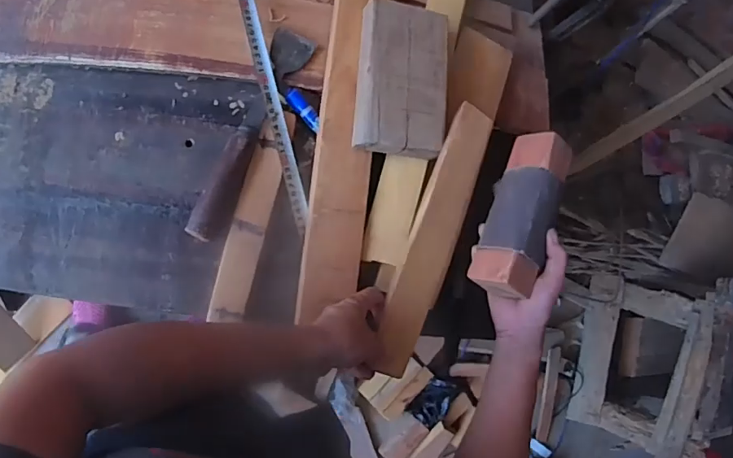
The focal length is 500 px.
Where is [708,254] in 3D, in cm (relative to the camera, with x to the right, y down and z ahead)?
(109.7, 6.8, 132.8)

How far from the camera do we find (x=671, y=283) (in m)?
1.36

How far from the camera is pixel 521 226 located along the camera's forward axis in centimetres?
48.9

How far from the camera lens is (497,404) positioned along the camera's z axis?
469 mm

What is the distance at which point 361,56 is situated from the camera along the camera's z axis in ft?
1.85

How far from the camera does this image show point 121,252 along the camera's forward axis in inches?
20.03

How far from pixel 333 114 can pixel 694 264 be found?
53.36 inches

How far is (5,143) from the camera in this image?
1.540 ft

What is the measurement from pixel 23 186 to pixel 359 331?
0.41m

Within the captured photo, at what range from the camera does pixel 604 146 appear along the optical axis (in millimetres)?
1230

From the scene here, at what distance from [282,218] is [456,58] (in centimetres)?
30.3

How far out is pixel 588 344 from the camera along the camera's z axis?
5.030ft

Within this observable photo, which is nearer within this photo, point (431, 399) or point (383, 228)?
point (383, 228)

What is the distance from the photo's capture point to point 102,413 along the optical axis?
26.9cm

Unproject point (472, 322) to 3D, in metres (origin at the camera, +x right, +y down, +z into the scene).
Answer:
(0.134, 0.117, 0.617)

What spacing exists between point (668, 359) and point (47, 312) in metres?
1.82

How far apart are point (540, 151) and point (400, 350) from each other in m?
0.26

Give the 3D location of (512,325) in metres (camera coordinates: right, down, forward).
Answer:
(0.152, 0.098, 0.496)

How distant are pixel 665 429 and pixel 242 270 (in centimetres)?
124.4
